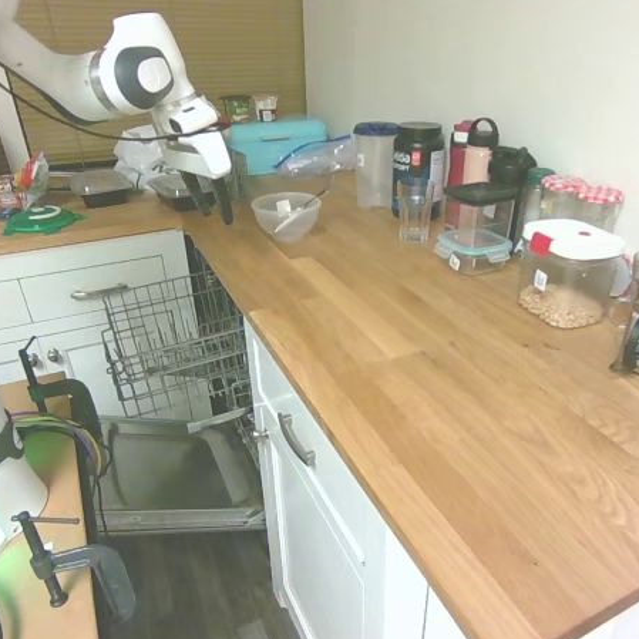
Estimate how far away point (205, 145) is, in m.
0.888
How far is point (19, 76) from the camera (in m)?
0.772
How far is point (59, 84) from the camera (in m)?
0.811
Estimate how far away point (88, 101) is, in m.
0.815
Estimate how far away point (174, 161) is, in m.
1.012
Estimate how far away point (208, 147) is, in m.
0.891
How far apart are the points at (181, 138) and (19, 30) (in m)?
0.249
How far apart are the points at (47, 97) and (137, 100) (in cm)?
14.1
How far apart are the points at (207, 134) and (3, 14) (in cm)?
30.9
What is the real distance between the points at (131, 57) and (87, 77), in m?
0.073
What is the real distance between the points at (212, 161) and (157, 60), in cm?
16.1
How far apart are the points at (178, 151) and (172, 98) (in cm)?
10.5
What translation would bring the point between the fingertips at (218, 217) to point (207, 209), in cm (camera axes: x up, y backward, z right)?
1.8, -2.3, -2.8
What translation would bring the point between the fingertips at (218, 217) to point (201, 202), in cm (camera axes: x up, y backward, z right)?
2.9, -1.1, -3.5
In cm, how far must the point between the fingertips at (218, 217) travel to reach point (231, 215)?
5.1
